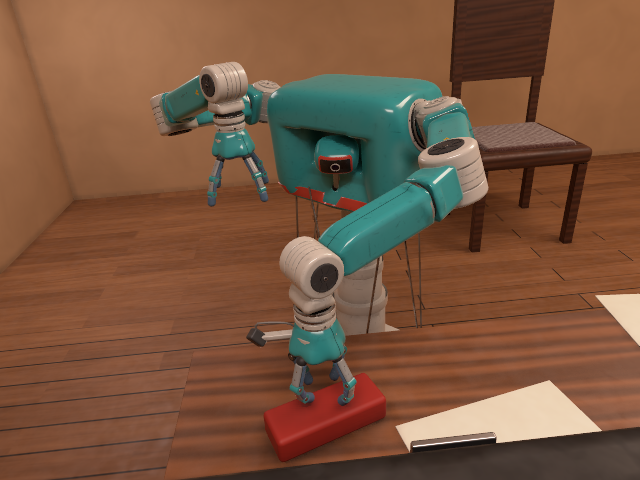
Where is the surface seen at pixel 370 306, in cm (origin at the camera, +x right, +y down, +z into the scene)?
(13.7, 18.0, 128.3)

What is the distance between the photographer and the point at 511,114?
12.595ft

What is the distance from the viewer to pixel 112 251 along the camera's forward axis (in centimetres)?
299.4

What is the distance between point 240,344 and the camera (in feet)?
6.916

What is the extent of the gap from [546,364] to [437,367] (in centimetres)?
18.8

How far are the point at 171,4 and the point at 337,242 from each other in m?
3.285

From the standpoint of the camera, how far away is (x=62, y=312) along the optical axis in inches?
95.15

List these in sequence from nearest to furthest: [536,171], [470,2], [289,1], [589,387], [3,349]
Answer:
1. [589,387]
2. [3,349]
3. [470,2]
4. [289,1]
5. [536,171]

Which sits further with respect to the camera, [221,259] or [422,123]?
[221,259]

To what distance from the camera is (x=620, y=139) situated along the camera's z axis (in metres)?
4.017

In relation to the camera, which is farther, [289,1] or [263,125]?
[263,125]

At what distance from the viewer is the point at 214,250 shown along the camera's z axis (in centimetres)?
292.4

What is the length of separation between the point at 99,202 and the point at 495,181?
122.69 inches

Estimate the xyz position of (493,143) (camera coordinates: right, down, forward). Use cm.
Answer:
(93.9, -52.2, 256.7)

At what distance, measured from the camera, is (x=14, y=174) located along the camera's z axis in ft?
10.014

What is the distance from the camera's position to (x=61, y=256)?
2.974m

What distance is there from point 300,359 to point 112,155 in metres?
3.537

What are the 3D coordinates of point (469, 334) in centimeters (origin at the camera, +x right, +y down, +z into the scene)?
(28.7, 18.1, 91.0)

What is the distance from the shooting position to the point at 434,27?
3.493m

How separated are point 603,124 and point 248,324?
3.467 metres

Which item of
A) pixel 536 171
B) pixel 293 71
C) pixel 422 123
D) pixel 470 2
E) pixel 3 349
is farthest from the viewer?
pixel 536 171

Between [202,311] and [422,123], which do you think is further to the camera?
[202,311]

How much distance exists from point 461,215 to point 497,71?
912 mm
